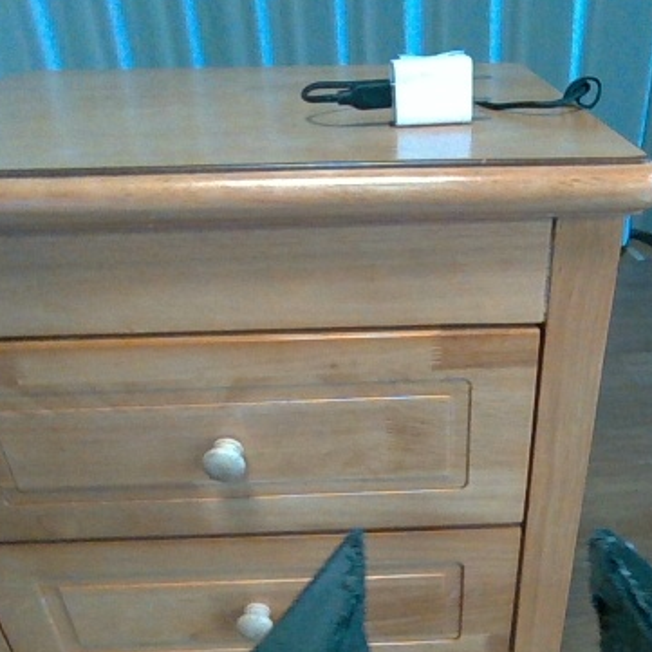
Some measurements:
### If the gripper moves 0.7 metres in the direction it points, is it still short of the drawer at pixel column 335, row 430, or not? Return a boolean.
False

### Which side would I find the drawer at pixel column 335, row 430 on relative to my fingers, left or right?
Left

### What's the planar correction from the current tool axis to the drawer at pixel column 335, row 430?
0.053 metres left, 0.170 metres down

